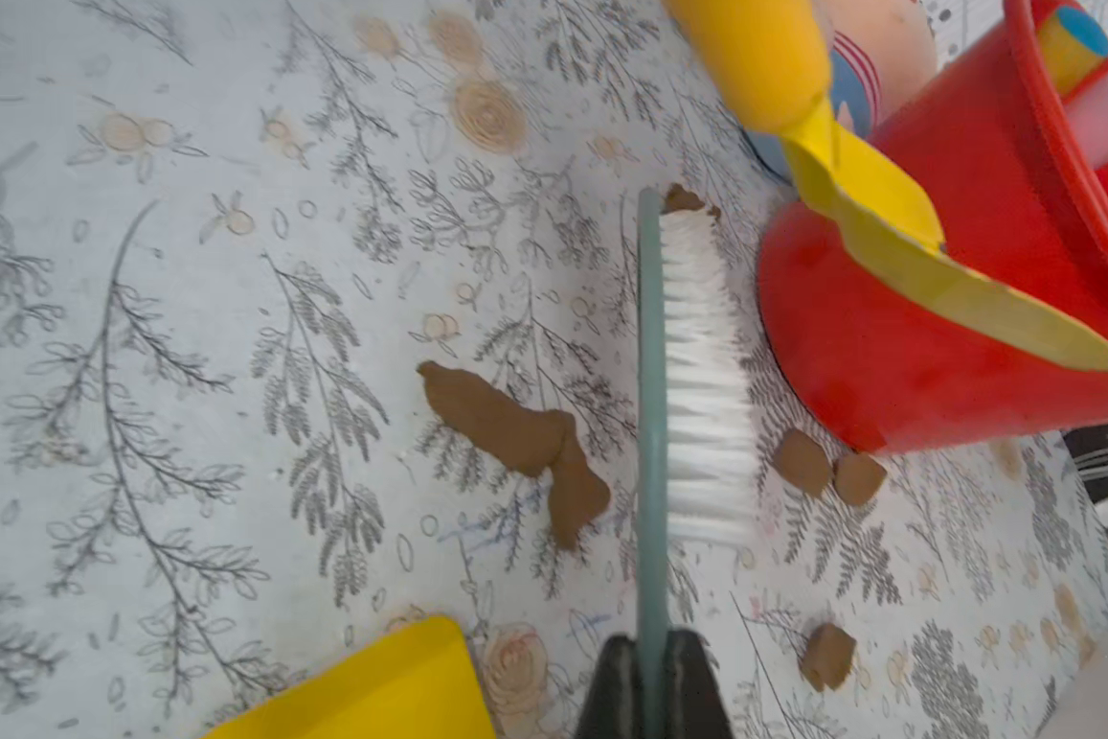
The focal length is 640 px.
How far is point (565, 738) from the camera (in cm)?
22.8
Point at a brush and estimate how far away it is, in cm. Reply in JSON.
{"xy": [701, 373], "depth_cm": 11.7}
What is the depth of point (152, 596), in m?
0.176
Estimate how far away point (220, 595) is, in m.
0.185
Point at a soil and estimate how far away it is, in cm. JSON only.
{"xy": [511, 428], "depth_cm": 24.7}
